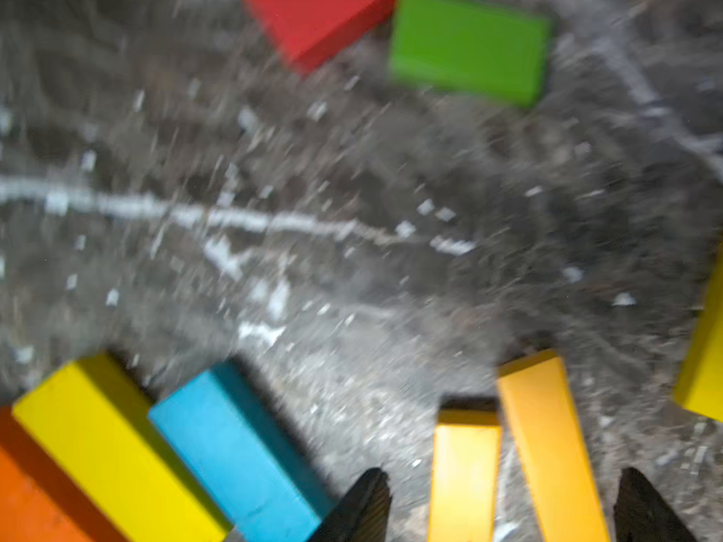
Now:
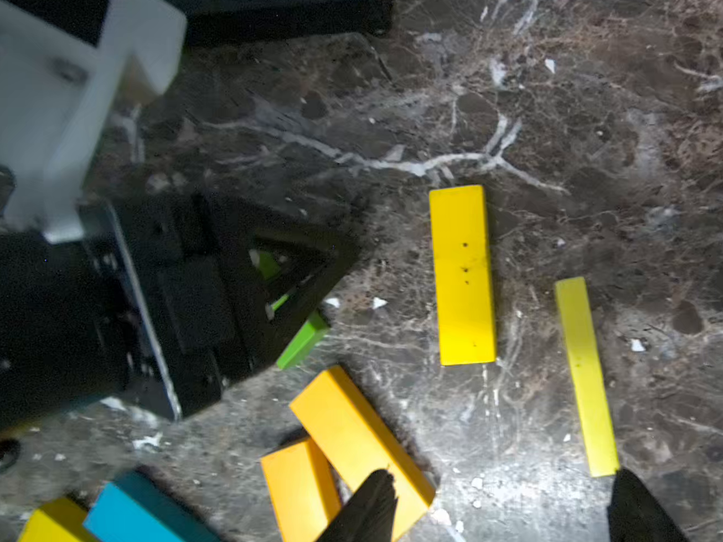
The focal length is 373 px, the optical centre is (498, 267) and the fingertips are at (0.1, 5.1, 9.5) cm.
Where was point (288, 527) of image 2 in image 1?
[437, 507]
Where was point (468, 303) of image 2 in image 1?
out of view
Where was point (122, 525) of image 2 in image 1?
[207, 432]
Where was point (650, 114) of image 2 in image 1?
out of view
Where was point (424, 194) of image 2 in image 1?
out of view
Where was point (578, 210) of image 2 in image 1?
out of view
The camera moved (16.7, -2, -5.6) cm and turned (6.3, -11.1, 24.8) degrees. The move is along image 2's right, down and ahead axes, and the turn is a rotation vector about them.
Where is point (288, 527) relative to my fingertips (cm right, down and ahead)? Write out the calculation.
Match in image 1: (437, 507)
Lens distortion: small
With the camera's turn undone = (437, 507) rotated by (-6.3, 11.1, -24.8) degrees = (631, 561)
Parallax in x = 631 − 288 = 343 px
Pixels from centre = 631 − 498 = 133 px
Depth = (focal length × move right − pixels from centre × move ahead) ÷ parallax = (373 × 16.7 − 133 × (-5.6)) ÷ 343 = (6229.1 − (-744.8)) ÷ 343 = 6973.9 ÷ 343 = 20.3 cm
Right of the camera ≈ -11.5 cm
Down from the camera ≈ 13.3 cm
From the fingertips = (right, down, depth) − fingertips = (-11.5, 13.3, 20.3) − (0.1, 5.1, 9.5) = (-11.6, 8.2, 10.8) cm
Between the fingers? no
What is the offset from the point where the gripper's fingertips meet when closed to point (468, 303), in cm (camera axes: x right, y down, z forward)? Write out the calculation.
Match in image 1: out of view, so can't triangulate
Depth by eye ≈ 19.8 cm
Right of the camera = (x − centre x) × depth ÷ focal length = (468 − 498) × 19.8 ÷ 373 = -1.6 cm
Down from the camera = (y − centre y) × depth ÷ focal length = (303 − 267) × 19.8 ÷ 373 = 1.9 cm
From the fingertips = (right, down, depth) − fingertips = (-1.6, 1.9, 19.8) − (0.1, 5.1, 9.5) = (-1.7, -3.2, 10.3) cm
Between the fingers? no
